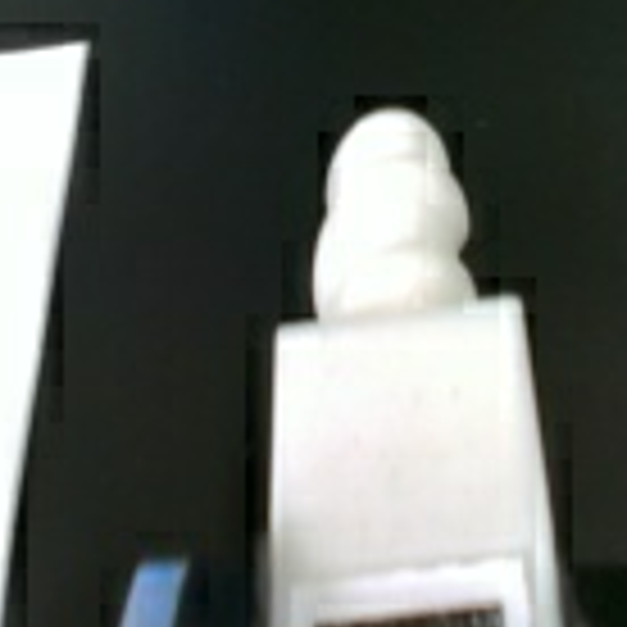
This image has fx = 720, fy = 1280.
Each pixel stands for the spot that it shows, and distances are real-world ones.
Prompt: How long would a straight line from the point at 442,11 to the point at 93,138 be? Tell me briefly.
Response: 0.084m

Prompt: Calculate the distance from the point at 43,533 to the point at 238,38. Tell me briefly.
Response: Just about 0.079m.

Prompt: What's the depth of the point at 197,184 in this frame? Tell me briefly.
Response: Estimated at 0.160m.

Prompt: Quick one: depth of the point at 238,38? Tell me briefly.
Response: 0.175m, roughly.

